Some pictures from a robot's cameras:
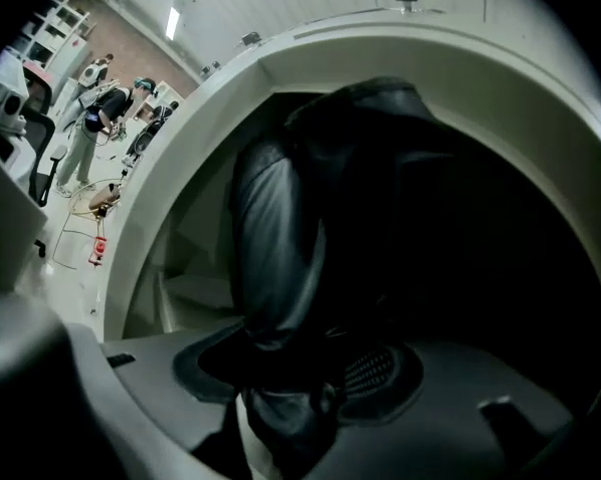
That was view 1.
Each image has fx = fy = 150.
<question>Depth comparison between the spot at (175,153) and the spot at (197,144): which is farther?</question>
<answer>the spot at (197,144)</answer>
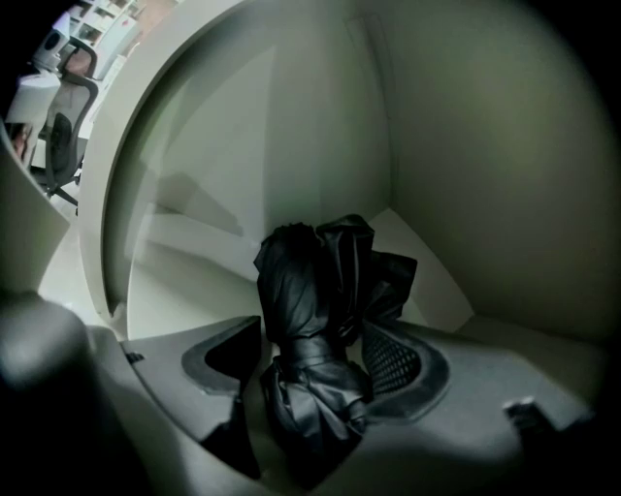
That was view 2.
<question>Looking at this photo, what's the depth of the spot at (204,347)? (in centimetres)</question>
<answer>4.5 centimetres</answer>
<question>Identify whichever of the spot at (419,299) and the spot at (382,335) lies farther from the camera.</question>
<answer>the spot at (419,299)</answer>
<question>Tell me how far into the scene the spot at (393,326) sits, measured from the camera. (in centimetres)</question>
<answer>6.2 centimetres</answer>
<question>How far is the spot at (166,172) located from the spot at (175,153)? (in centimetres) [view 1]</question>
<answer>1.9 centimetres</answer>
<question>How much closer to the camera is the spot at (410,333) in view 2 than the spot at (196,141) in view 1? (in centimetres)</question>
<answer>3.2 centimetres</answer>
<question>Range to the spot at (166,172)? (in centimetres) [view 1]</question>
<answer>7.5 centimetres</answer>
